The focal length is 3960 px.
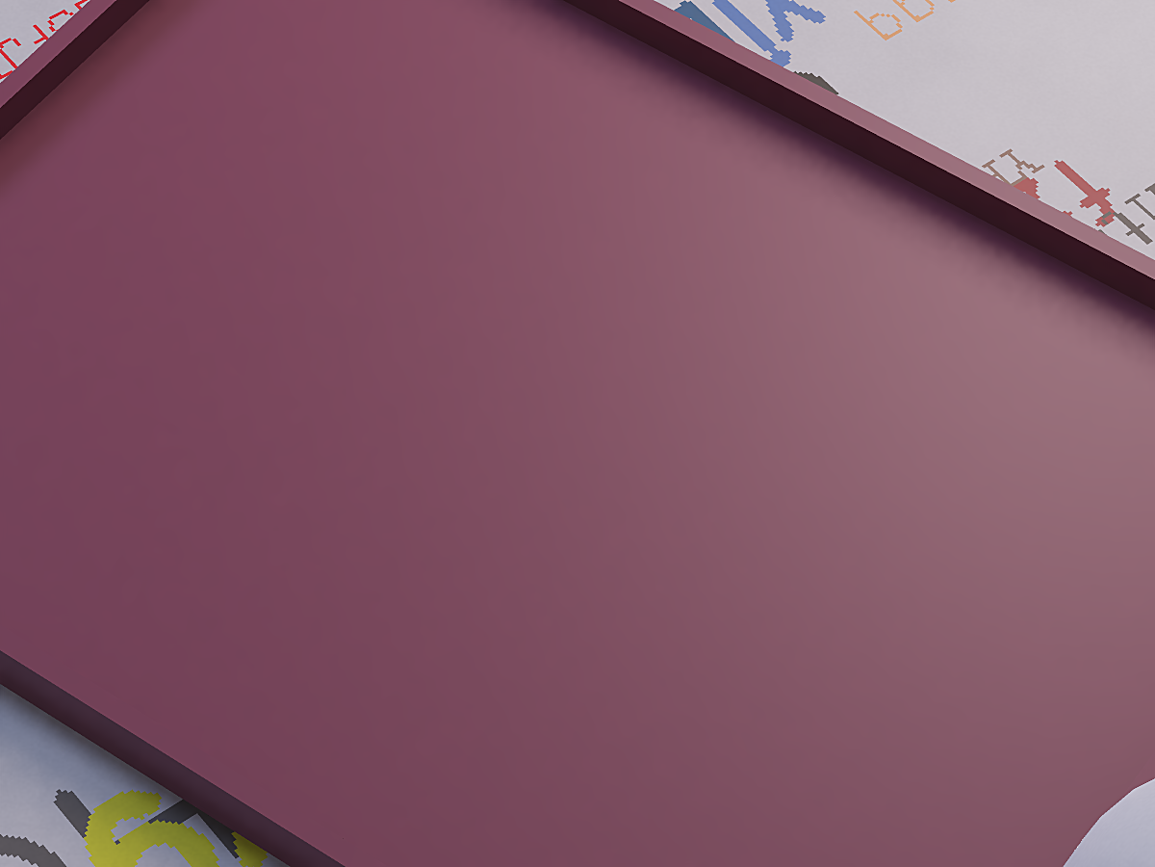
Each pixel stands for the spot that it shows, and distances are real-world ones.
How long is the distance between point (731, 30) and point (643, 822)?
6.74 inches

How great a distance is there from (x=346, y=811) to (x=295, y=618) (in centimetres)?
3.7

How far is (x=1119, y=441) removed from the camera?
0.657 meters

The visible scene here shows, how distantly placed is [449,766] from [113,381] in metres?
0.094

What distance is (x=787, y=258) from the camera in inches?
26.76

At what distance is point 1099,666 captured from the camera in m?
0.630

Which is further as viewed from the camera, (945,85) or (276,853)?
(945,85)

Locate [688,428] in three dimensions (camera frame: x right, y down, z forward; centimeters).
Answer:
(1.8, -0.1, 65.7)

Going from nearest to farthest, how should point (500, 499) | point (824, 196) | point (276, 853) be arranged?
point (276, 853)
point (500, 499)
point (824, 196)

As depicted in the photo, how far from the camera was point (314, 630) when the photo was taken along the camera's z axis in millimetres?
630

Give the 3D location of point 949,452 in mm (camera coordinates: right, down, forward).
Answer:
(62, 3, 655)

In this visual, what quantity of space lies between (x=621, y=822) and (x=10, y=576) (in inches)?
4.23

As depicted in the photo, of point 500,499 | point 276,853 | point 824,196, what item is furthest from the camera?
point 824,196

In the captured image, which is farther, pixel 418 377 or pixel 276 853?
pixel 418 377

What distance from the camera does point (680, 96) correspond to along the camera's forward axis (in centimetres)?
70.2

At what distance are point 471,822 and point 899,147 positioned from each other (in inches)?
5.99

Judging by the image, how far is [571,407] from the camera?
65.9 cm

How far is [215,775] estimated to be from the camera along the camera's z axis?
1.982ft

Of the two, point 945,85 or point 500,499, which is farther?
point 945,85

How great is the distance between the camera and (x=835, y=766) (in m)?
0.617

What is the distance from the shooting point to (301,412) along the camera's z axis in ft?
2.154

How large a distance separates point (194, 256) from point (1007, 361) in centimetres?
13.9

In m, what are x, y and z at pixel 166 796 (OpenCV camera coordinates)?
(-0.064, 0.056, 0.614)
